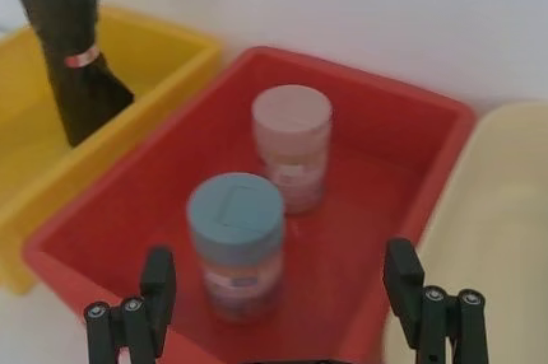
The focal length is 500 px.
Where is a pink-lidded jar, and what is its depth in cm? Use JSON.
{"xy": [289, 112], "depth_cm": 31.5}
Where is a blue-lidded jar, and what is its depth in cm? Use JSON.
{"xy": [236, 208], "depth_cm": 25.6}
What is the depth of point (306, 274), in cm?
32.2
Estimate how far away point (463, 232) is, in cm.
33.9
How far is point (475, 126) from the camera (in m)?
0.310
